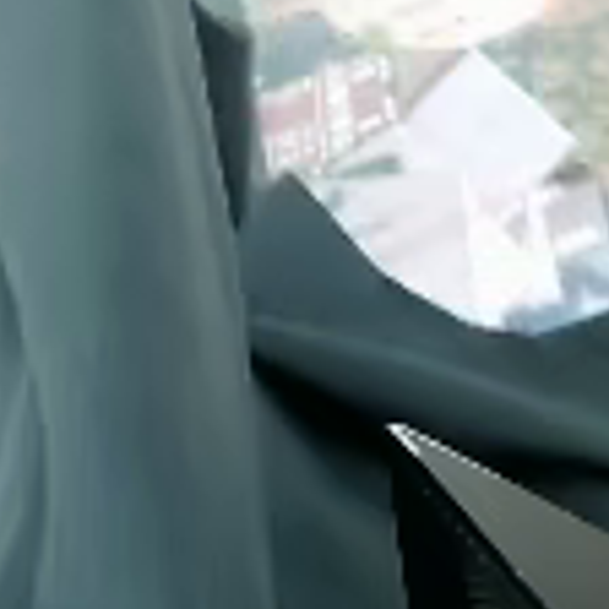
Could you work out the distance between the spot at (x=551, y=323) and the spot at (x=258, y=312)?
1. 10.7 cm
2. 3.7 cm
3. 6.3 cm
1
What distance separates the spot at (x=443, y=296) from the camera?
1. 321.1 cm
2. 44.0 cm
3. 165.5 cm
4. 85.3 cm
2
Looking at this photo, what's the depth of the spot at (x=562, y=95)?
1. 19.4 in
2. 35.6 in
1
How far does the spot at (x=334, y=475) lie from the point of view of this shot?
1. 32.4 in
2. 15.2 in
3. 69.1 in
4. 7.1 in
2
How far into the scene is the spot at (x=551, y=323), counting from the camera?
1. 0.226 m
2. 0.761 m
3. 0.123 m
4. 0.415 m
4
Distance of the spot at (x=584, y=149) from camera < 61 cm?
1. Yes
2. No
1
